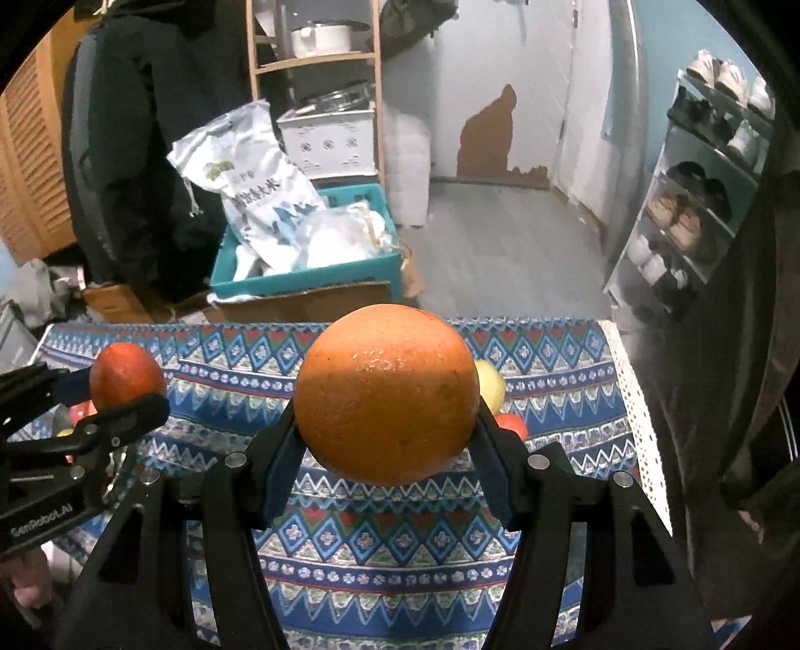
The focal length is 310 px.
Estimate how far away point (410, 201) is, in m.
1.12
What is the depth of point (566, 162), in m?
1.32
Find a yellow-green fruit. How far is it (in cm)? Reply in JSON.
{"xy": [493, 384], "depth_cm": 28.5}
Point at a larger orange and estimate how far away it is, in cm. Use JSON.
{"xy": [387, 396], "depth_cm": 8.1}
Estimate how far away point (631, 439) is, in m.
0.26
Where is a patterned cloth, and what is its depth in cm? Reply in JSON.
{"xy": [365, 567], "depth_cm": 22.3}
